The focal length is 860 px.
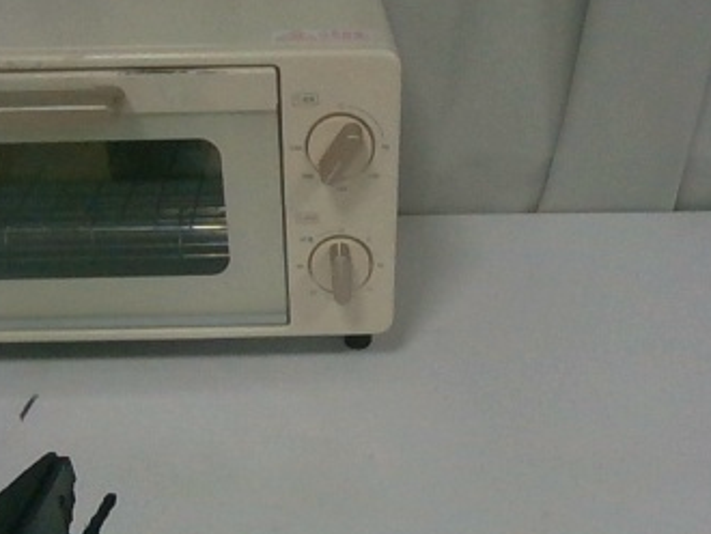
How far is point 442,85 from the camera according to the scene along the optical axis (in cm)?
62.2

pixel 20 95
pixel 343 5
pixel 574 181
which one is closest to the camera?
pixel 20 95

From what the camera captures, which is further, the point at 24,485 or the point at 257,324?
the point at 257,324

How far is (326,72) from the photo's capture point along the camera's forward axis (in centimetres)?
43.0

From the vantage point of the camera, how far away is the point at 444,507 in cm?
44.1

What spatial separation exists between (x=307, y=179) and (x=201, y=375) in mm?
149

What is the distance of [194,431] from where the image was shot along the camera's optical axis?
0.49 meters

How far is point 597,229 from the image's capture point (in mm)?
720

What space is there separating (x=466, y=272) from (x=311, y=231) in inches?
8.19

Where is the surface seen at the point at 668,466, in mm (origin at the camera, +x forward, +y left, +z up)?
(469, -169, -108)

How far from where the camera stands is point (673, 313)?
616 mm

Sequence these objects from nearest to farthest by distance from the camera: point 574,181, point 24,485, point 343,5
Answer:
point 24,485 → point 343,5 → point 574,181

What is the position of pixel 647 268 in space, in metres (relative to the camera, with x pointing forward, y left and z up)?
(0.669, -0.224, -0.001)

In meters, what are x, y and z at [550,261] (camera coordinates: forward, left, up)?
(0.675, -0.151, 0.004)

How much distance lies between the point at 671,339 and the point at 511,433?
161mm

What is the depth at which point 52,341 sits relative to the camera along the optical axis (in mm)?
554

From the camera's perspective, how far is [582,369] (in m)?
0.55

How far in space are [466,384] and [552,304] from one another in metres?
0.12

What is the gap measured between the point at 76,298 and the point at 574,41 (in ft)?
1.26

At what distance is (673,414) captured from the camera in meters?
0.51

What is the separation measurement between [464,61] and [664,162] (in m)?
0.17

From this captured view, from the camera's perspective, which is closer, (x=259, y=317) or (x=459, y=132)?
(x=259, y=317)
